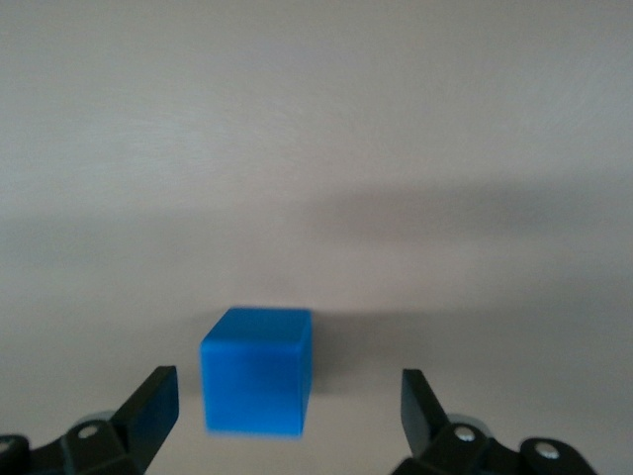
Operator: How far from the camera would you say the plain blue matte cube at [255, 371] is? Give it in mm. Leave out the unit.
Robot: 179
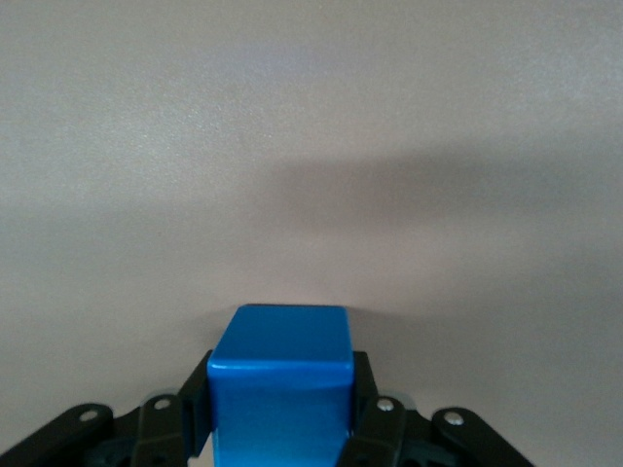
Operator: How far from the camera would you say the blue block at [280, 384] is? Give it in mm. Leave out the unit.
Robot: 125
